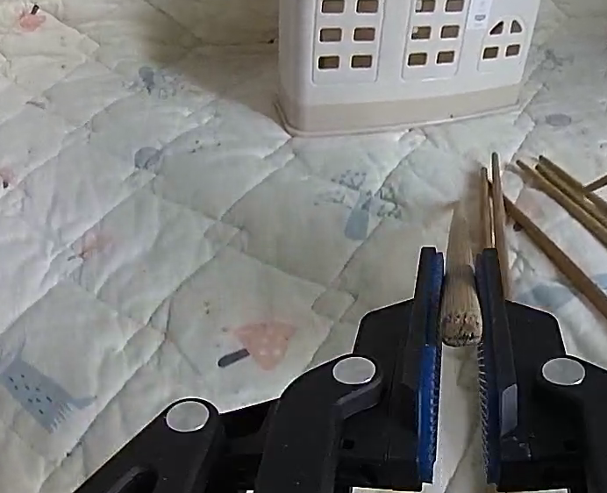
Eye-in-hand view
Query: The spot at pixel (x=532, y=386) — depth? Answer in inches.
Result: 2.9 in
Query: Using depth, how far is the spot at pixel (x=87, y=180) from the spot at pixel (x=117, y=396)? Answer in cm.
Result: 15.8 cm
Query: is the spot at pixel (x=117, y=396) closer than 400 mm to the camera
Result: yes
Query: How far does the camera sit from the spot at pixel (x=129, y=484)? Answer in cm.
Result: 6.4 cm
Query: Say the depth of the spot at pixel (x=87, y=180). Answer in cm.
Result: 32.7 cm
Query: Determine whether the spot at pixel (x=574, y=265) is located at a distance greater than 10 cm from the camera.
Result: yes
